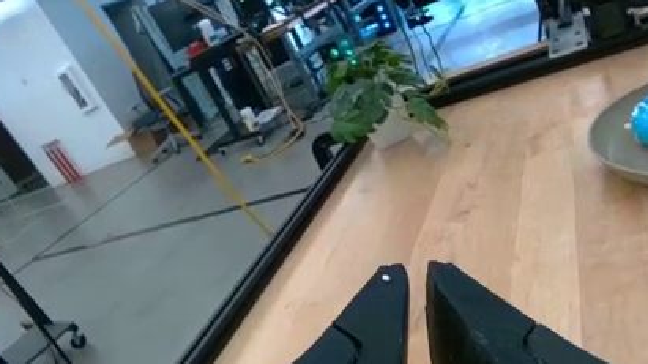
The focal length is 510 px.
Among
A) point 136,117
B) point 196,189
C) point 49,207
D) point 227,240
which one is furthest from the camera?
point 136,117

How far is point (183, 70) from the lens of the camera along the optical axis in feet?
15.519

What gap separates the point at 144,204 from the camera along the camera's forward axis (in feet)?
14.897

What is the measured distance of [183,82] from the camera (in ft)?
16.085

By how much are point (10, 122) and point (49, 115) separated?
35.8cm

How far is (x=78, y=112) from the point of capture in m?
5.450

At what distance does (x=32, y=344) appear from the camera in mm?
2710

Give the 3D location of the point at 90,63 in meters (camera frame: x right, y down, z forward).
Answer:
(-2.367, -1.204, 5.386)

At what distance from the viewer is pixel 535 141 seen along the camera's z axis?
0.531 meters

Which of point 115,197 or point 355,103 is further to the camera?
point 115,197

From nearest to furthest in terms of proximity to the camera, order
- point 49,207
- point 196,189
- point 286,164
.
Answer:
point 286,164 → point 196,189 → point 49,207

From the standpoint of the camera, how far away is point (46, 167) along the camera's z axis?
17.964 ft

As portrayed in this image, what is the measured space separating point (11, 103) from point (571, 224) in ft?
19.536

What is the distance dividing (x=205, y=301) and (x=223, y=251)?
0.473m

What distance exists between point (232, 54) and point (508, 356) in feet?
15.719

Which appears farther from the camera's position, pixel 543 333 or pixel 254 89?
pixel 254 89

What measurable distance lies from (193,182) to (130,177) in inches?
47.93

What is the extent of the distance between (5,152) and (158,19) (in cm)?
210.0

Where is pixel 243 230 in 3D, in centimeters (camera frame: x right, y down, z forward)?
(-46.4, 28.6, 302.9)

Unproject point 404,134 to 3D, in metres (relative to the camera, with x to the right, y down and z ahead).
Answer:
(0.110, -0.064, 0.690)

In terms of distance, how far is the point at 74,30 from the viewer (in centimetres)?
528.9

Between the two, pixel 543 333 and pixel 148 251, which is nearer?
pixel 543 333

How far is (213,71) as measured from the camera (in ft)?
15.418
